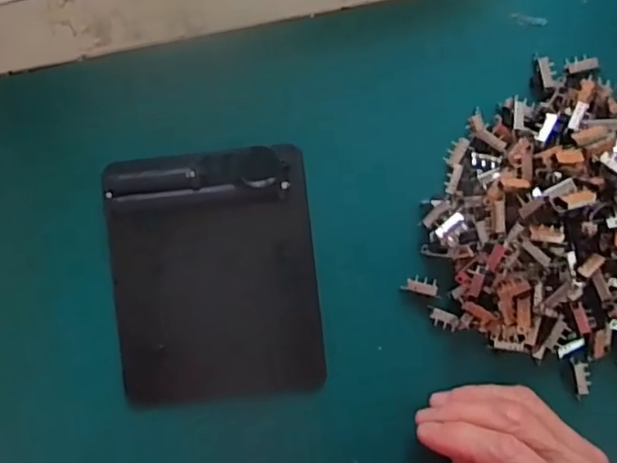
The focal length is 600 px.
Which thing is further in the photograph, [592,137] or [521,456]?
[592,137]

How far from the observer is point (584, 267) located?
30.5 centimetres

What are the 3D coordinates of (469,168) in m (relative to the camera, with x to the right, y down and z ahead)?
(0.086, -0.033, 0.318)

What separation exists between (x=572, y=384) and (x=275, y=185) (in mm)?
191

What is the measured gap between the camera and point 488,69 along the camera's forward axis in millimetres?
328

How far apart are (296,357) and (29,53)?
22.5cm

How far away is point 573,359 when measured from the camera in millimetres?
321

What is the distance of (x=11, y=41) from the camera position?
13.14 inches

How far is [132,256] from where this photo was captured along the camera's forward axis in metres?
0.326

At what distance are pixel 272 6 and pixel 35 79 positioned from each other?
0.139 meters

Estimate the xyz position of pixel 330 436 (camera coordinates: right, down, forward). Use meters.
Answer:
(0.012, 0.111, 0.322)

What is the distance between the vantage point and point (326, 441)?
1.056 feet

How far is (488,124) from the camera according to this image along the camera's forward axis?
319mm

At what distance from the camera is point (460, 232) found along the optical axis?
311 millimetres

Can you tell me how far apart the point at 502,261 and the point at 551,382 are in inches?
2.97

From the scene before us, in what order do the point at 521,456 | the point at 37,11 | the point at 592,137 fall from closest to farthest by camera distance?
the point at 521,456
the point at 592,137
the point at 37,11

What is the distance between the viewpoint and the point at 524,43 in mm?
325

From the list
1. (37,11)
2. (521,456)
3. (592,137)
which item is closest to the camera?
(521,456)

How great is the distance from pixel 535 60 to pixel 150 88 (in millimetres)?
212

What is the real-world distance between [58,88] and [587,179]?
286mm

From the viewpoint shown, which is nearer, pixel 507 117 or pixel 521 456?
pixel 521 456

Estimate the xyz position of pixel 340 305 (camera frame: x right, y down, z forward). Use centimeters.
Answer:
(1.8, 4.1, 32.7)
